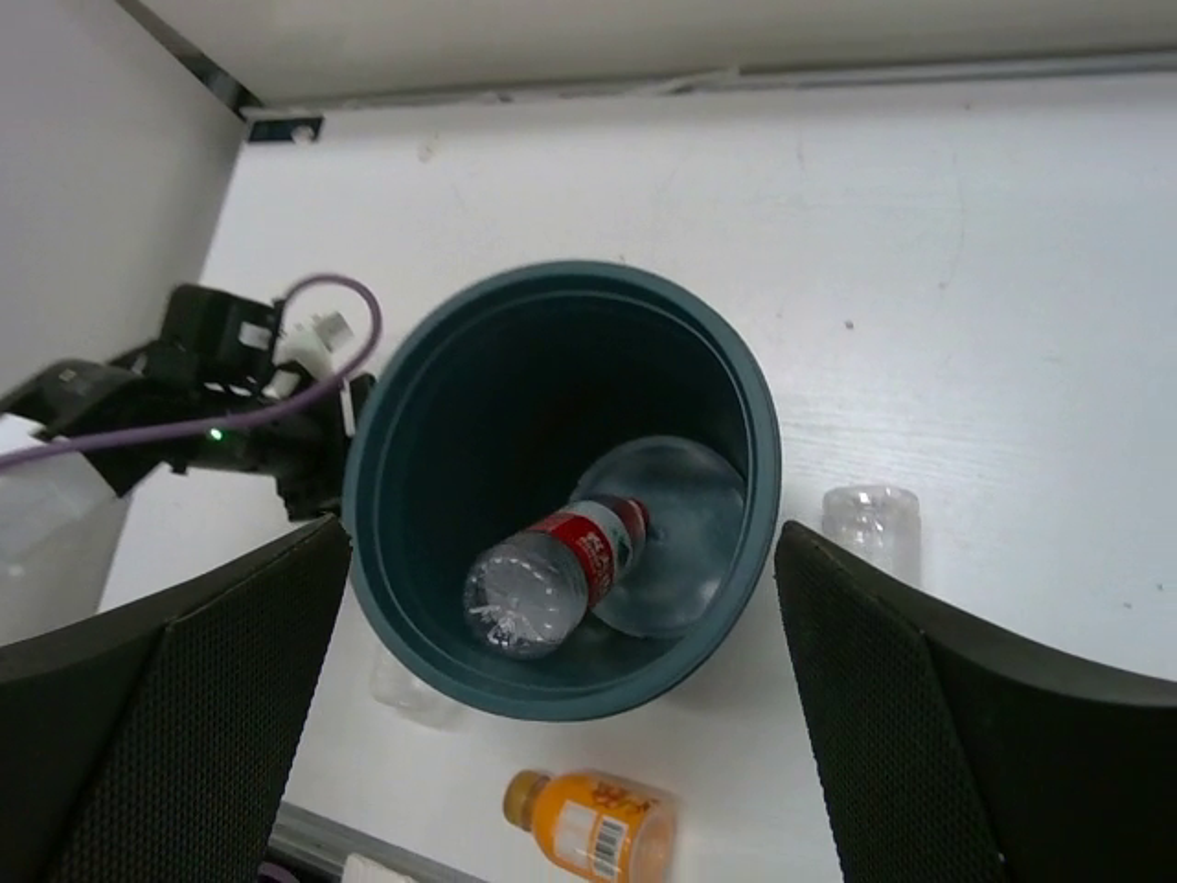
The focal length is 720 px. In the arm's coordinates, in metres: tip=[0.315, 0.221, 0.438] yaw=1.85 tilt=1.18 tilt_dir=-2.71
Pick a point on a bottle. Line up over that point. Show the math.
Bottle: at (598, 826)
Going straight down, the gripper lands at: (716, 593)
Gap right in the image ≈ -0.115 m
Gap up in the image ≈ -0.140 m
Image right, in the arm's axes = (cos(yaw), sin(yaw)) = (cos(1.85), sin(1.85)) = (-0.276, 0.961)
Image up, in the arm's axes = (-sin(yaw), cos(yaw)) = (-0.961, -0.276)
Move = gap right × image right + gap up × image up = -0.115 × (-0.276, 0.961) + (-0.140) × (-0.961, -0.276) = (0.166, -0.072) m
Goal = tip + move = (0.315, 0.221) + (0.166, -0.072) = (0.481, 0.149) m
Distance to move = √(0.166² + (-0.072)²) = 0.181 m
Already lined up (within 0.02 m)? 0.181 ≥ 0.02, so no
